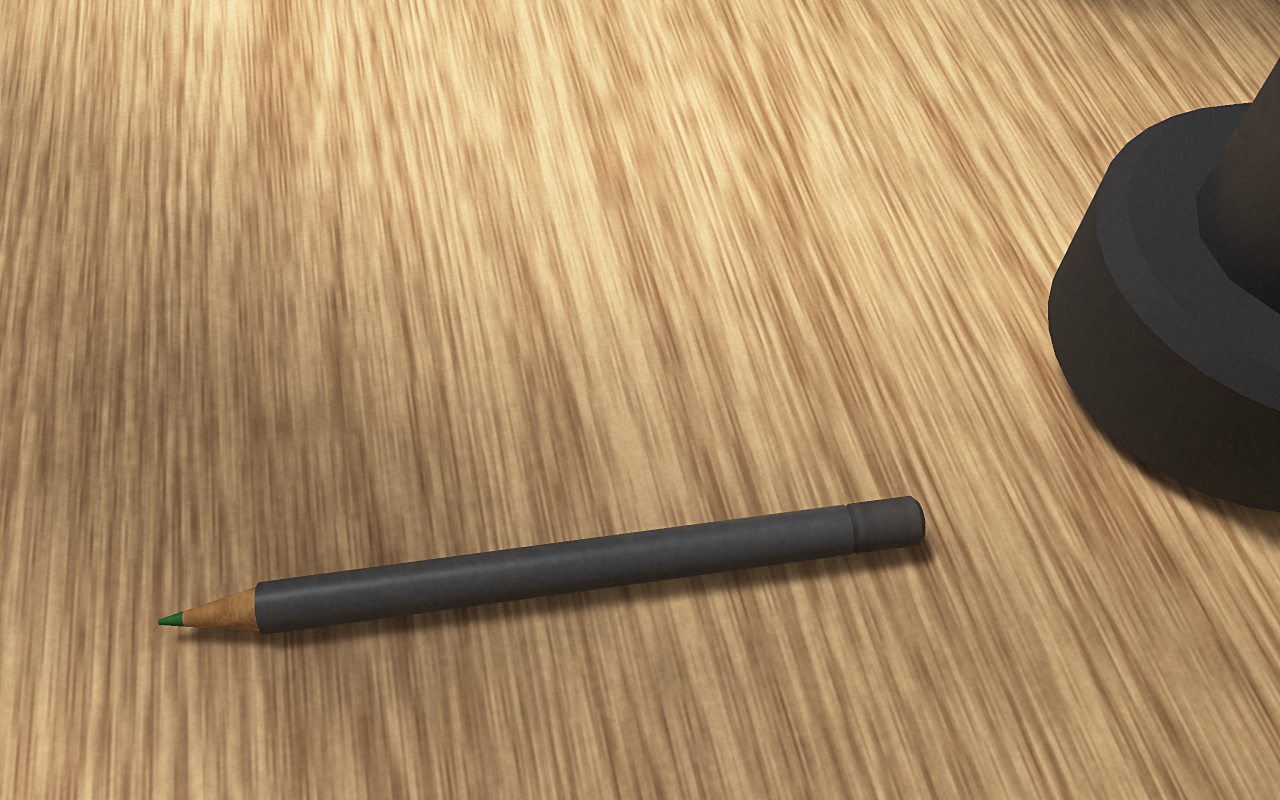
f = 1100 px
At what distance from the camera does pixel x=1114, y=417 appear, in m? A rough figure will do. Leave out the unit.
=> 0.20
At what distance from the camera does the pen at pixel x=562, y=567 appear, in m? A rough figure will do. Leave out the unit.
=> 0.18
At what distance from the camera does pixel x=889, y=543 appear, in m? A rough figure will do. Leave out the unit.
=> 0.19
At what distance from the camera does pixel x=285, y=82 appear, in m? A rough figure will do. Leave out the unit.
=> 0.26
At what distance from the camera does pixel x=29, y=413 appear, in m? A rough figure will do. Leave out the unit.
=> 0.21
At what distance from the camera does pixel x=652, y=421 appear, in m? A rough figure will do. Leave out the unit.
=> 0.21
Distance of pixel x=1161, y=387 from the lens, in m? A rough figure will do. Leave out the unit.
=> 0.18
